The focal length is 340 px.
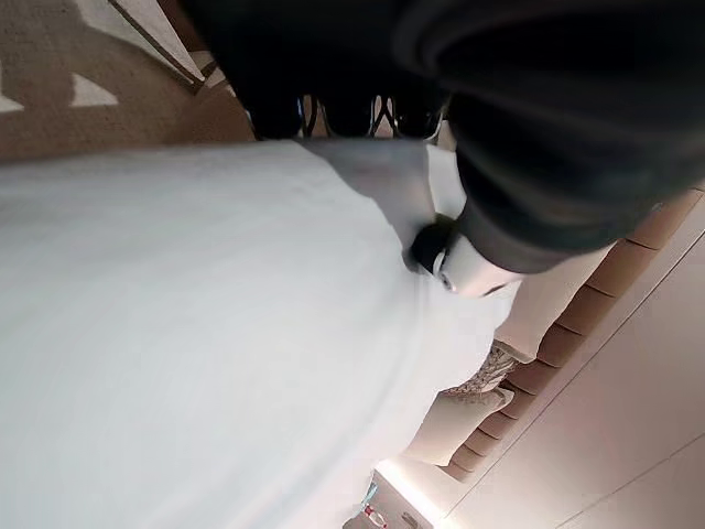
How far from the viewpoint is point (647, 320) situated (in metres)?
0.989

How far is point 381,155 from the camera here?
11.5cm

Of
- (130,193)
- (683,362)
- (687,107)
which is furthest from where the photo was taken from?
(683,362)

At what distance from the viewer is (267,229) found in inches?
4.33

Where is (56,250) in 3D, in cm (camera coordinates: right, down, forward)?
(-7.2, -0.8, 8.2)

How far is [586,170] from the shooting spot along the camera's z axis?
0.061 meters

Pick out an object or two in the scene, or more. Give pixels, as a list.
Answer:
- patterned pillow (485,375)
- padded wall panel (605,276)
- cloth (198,332)

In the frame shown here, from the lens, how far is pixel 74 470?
0.251 ft

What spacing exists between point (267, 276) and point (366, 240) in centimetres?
3.3

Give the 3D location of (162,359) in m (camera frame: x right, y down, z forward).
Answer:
(-0.050, 0.019, 0.087)

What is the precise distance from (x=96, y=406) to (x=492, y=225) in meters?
0.105

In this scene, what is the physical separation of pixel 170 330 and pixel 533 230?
91 mm

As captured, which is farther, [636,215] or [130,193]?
[130,193]

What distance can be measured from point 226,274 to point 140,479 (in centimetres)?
5.5

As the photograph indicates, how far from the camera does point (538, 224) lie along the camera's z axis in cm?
7.7

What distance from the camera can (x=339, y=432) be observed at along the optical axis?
0.426ft

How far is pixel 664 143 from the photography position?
2.14 inches

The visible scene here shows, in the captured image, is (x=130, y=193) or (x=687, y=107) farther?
(x=130, y=193)
